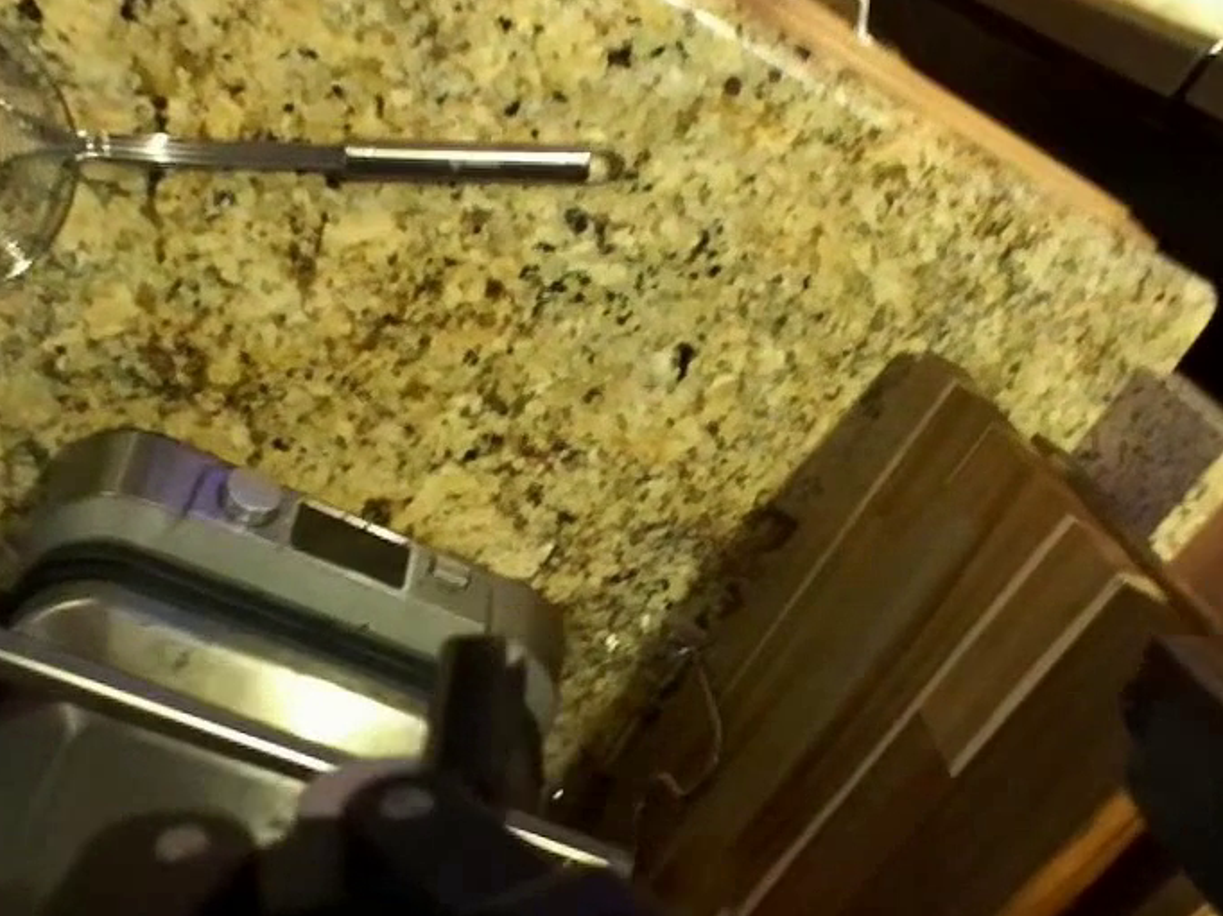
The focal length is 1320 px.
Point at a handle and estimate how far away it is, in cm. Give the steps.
Location: (422, 164)
Opposite edges: (79, 153), (621, 167)
Apparent size = √((621 - 79)² + (167 - 153)²) = 542 px
Actual size ≈ 26.0 cm
Depth = focal length · actual size / apparent size = 1320 · 26.0 / 542 = 63.3 cm
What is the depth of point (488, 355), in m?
0.705
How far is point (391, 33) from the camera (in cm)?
61.3
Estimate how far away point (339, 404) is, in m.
0.711
